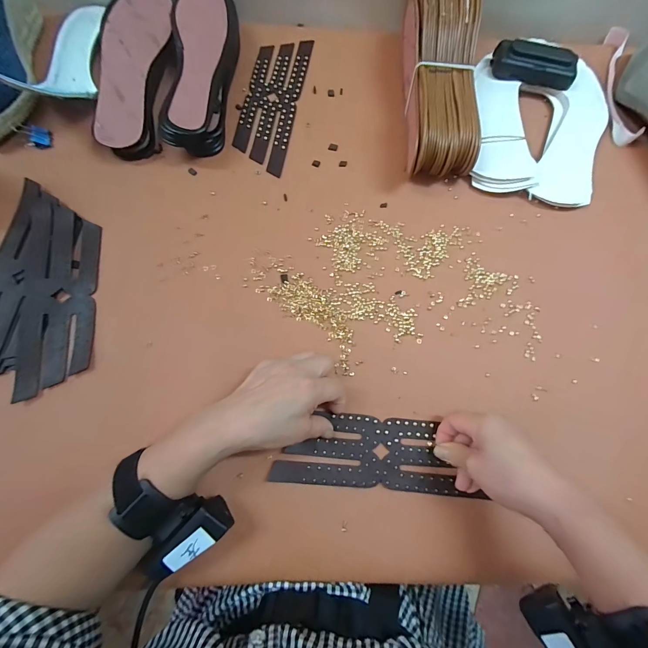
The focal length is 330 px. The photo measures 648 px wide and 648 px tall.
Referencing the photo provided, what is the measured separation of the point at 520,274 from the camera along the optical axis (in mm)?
387

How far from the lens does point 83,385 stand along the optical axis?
345 mm

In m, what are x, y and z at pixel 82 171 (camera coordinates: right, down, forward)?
(-0.278, -0.175, 0.378)

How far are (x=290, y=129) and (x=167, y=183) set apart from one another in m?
0.17

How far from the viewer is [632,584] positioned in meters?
0.20

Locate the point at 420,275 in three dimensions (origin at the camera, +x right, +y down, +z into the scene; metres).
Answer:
(0.113, -0.058, 0.386)

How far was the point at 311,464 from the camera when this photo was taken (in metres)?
0.33

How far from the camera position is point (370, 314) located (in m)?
0.37

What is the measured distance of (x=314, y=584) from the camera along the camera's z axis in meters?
0.30

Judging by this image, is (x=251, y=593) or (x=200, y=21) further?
(x=200, y=21)

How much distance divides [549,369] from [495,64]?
404mm

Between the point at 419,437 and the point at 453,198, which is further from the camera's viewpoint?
the point at 453,198

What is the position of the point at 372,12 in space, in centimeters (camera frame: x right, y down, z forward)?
(6.4, -41.3, 43.5)

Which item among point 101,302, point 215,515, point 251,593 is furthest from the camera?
point 101,302

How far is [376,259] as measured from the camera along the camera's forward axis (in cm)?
38.9

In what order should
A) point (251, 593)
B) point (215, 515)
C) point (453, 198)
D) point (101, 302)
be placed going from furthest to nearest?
point (453, 198), point (101, 302), point (251, 593), point (215, 515)

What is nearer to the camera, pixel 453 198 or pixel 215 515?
pixel 215 515

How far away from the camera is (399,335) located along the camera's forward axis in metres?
0.37

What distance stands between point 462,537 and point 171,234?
0.44 m

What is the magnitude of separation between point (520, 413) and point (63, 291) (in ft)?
1.66

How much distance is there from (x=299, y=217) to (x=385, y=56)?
26.9 centimetres

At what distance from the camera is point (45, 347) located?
13.31 inches

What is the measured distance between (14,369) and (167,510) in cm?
22.2
